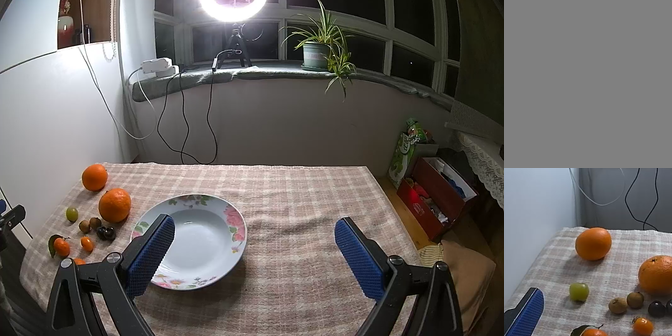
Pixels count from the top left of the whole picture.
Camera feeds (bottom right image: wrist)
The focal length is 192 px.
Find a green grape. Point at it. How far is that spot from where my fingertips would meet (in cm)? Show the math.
Where the fingertips would meet: pixel (611, 286), depth ≈ 13.1 cm
Green grape: pixel (579, 291), depth ≈ 30.4 cm
Ahead = object depth − fingertip depth = 30.4 − 13.1 = 17.3 cm
Right of the fingertips ≈ -5.3 cm
Down from the fingertips ≈ 5.5 cm
Straight-line distance = √(ahead² + right² + down²) = √(17.3² + (-5.3)² + 5.5²) = 18.9 cm
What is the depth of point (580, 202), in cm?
74.3
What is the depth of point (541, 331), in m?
0.254
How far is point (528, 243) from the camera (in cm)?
40.3
